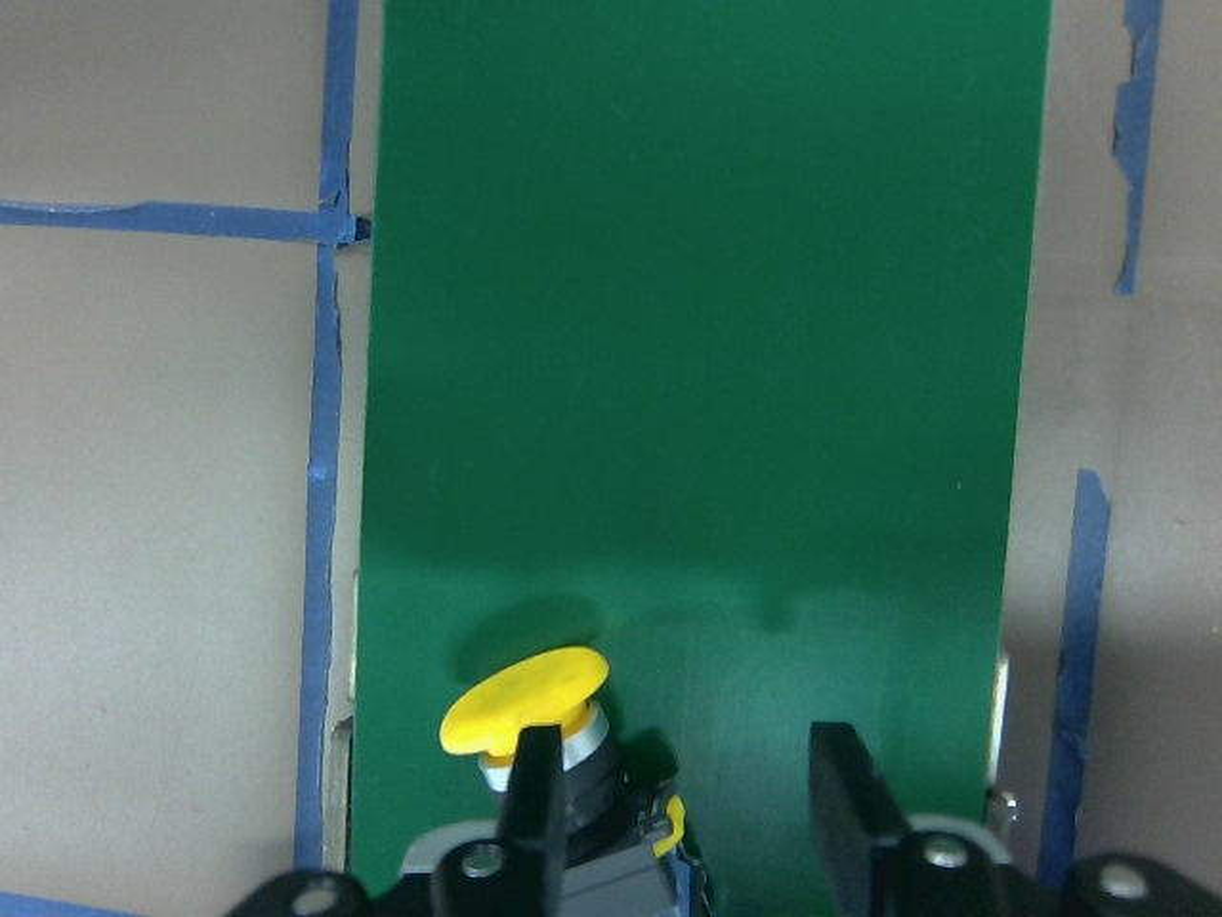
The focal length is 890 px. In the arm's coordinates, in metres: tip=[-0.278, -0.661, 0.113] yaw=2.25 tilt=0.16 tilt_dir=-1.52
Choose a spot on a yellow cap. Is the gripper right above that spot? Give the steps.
Yellow cap: at (545, 688)
Spot straight below the gripper: (696, 704)
Offset right in the picture ≈ -0.033 m
Offset up in the picture ≈ 0.006 m
Picture right, in the arm's axes = (cos(yaw), sin(yaw)) = (cos(2.25), sin(2.25)) = (-0.628, 0.778)
Picture up, in the arm's axes = (-sin(yaw), cos(yaw)) = (-0.778, -0.628)
Move = offset right × picture right + offset up × picture up = -0.033 × (-0.628, 0.778) + 0.006 × (-0.778, -0.628) = (0.016, -0.029) m
Goal = tip + move = (-0.278, -0.661) + (0.016, -0.029) = (-0.262, -0.690) m
Length of the move = √(0.016² + (-0.029)²) = 0.033 m
Lined up (within 0.02 m)? 0.033 ≥ 0.02, so no
